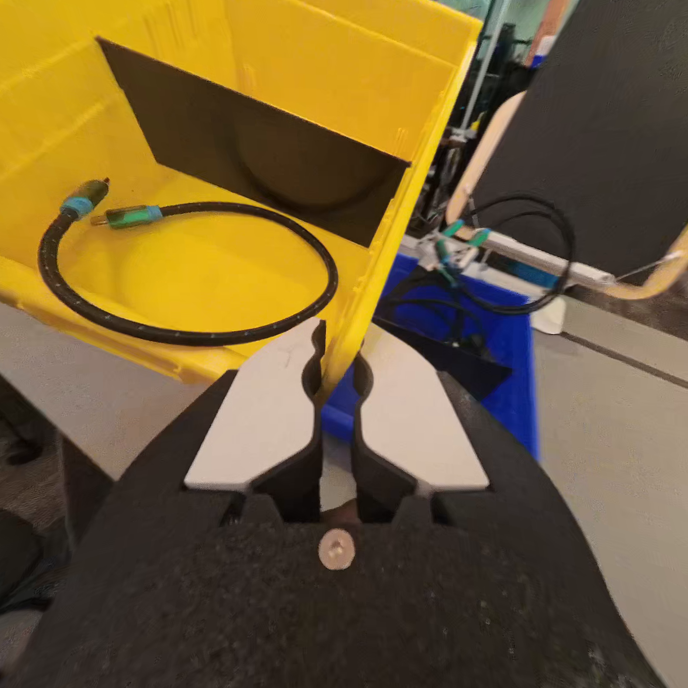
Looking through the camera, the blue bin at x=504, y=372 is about 35.5 cm away.
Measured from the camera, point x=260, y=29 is 24.1 cm away.
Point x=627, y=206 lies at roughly 43.7 cm from the camera.
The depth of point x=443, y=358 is 37.8 cm.
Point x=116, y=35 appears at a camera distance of 17.7 cm.
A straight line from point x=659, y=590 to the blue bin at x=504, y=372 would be 23.3 cm long.
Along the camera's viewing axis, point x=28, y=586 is 34.7 cm out.
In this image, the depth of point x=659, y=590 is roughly 28.1 cm.
